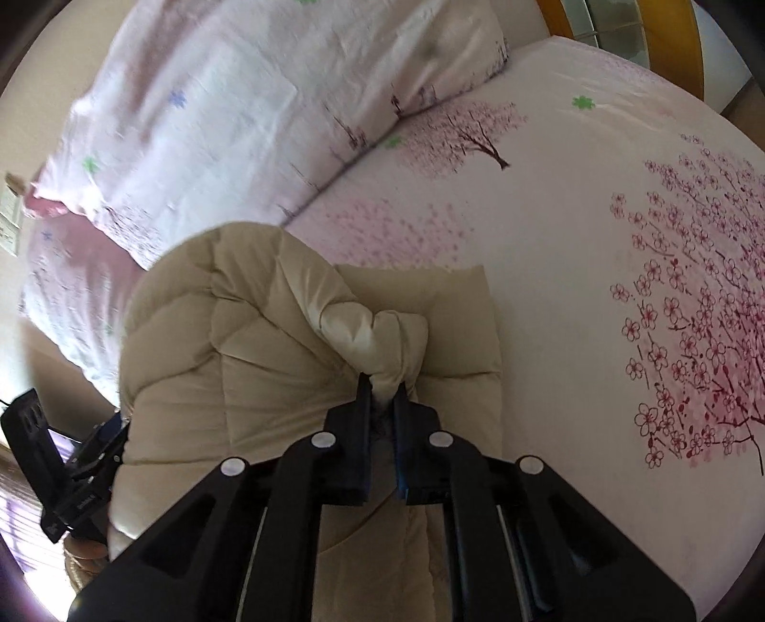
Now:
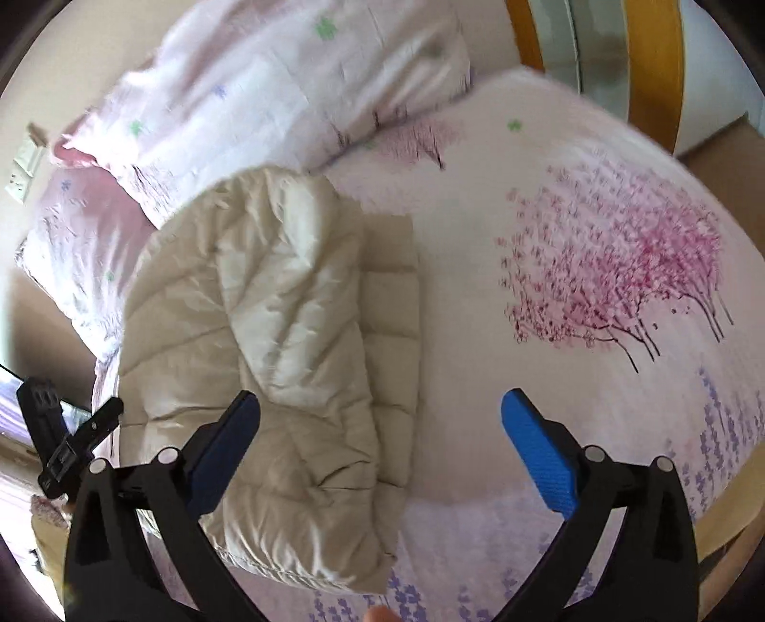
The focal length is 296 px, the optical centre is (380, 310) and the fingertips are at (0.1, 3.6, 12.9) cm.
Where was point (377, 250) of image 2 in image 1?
[444, 348]
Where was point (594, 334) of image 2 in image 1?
[733, 435]
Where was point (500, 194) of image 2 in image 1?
[599, 205]
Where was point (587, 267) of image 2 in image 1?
[728, 327]
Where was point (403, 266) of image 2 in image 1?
[483, 372]
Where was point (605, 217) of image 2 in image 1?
[732, 240]
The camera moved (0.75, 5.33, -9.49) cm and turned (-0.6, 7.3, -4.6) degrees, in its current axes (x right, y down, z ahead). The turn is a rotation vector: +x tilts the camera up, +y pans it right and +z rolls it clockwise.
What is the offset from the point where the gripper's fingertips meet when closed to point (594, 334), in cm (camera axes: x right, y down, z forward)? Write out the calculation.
Same point in image 1: (733, 435)
Lens distortion: too large to triangulate
Depth by eye: about 15.9 cm
Right of the camera: about 14.2 cm
Down from the camera: about 1.6 cm
Offset = (right, down, depth) - fingertips = (14.2, 1.6, 15.9) - (0.1, 3.6, 12.9) = (14.1, -2.0, 3.0) cm
Between the fingers? no
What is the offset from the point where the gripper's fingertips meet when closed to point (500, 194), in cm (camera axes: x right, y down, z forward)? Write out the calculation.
Same point in image 1: (599, 205)
Lens distortion: too large to triangulate
Depth by eye: about 23.9 cm
Right of the camera: about 10.9 cm
Down from the camera: about -10.6 cm
Offset = (right, down, depth) - fingertips = (10.9, -10.6, 23.9) - (0.1, 3.6, 12.9) = (10.8, -14.2, 11.0) cm
Between the fingers? no
